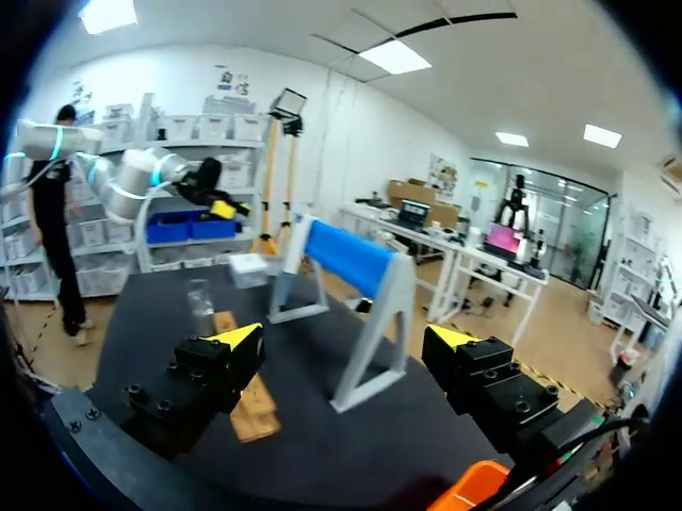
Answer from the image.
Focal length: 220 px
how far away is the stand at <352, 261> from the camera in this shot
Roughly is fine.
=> 34 centimetres
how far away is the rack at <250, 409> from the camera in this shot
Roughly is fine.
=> 21 centimetres
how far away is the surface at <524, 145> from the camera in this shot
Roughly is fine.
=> 318 centimetres
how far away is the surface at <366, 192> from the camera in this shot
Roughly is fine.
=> 327 centimetres
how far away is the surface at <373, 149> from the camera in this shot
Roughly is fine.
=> 310 centimetres
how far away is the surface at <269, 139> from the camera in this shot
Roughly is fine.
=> 175 centimetres
